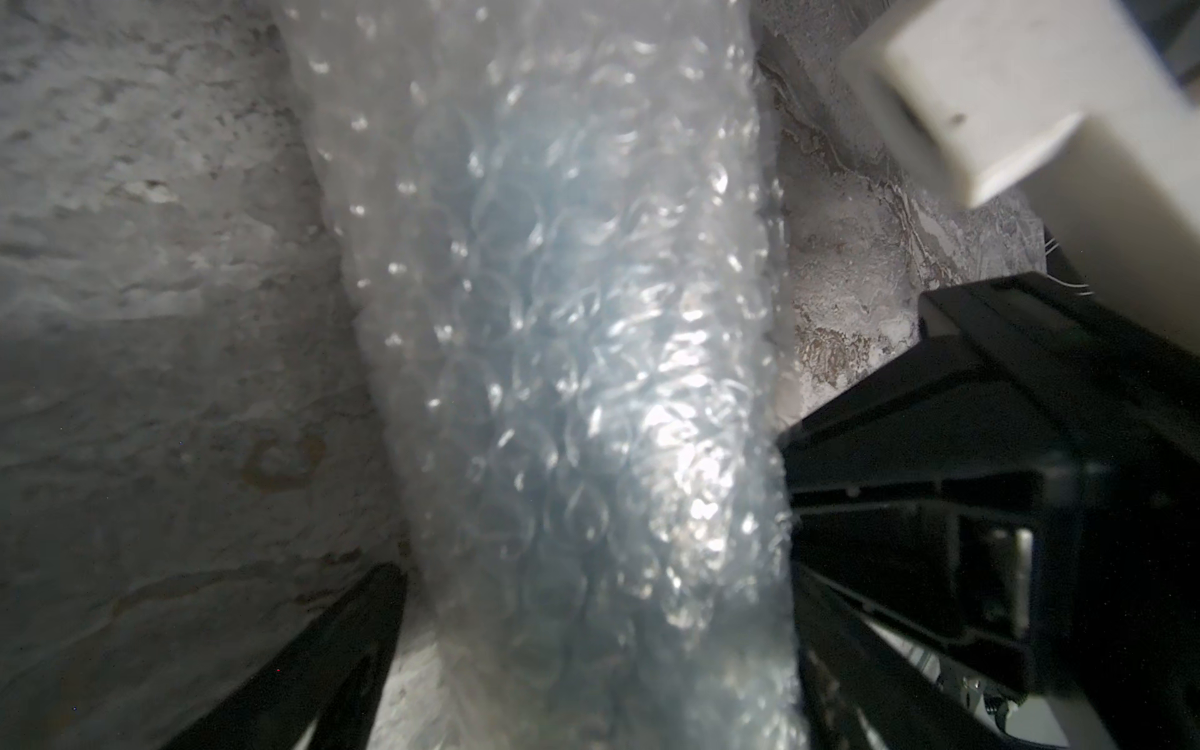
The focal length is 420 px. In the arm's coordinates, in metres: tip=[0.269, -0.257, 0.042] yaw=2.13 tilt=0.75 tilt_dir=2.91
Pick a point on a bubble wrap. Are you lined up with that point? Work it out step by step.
Bubble wrap: at (539, 149)
Spot straight below the gripper: (534, 548)
Error right in the image ≈ -0.027 m
Error up in the image ≈ 0.077 m
Image right, in the arm's axes = (cos(yaw), sin(yaw)) = (cos(2.13), sin(2.13)) = (-0.531, 0.848)
Image up, in the arm's axes = (-sin(yaw), cos(yaw)) = (-0.848, -0.531)
Move = error right × image right + error up × image up = -0.027 × (-0.531, 0.848) + 0.077 × (-0.848, -0.531) = (-0.051, -0.064) m
Goal = tip + move = (0.269, -0.257) + (-0.051, -0.064) = (0.218, -0.321) m
Distance to move = √((-0.051)² + (-0.064)²) = 0.082 m
Lined up (within 0.02 m)? 0.082 ≥ 0.02, so no
